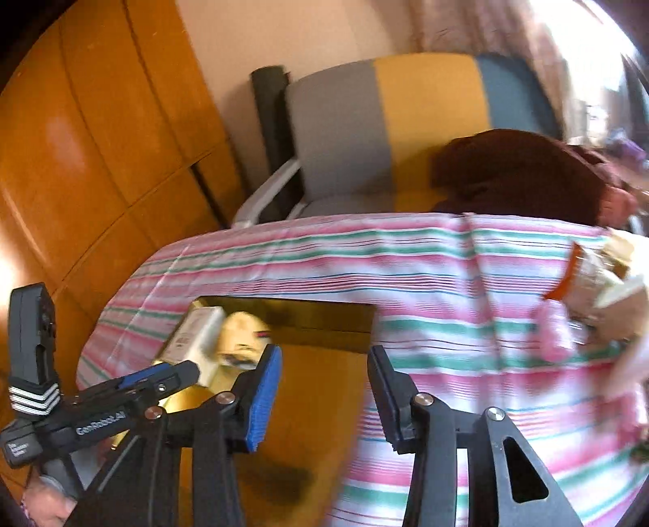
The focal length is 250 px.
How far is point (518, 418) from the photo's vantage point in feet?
0.485

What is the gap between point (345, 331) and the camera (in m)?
0.277

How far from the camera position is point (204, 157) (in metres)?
1.014

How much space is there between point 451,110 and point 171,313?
987 millimetres

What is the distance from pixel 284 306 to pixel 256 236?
282 millimetres

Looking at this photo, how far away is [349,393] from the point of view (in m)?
0.229

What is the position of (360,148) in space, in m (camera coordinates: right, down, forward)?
(0.136, -0.494, 0.814)

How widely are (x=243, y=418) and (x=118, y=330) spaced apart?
59.0 cm

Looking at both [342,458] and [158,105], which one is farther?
[158,105]

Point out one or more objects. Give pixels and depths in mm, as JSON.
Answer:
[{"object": "carton", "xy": [196, 338], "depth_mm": 268}, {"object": "dark brown garment", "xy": [523, 170], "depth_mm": 439}]

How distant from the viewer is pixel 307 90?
752mm

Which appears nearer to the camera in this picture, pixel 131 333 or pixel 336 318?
pixel 336 318

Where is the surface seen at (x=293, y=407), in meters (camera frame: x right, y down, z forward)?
(-0.031, 0.127, 0.233)

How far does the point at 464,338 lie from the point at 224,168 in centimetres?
132.5

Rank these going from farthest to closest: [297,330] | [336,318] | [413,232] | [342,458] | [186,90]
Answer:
[186,90] > [413,232] > [297,330] > [336,318] > [342,458]

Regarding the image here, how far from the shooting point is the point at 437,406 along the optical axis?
0.231 ft

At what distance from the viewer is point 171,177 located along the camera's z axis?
2.804 ft

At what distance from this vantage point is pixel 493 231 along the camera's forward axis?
0.325 meters
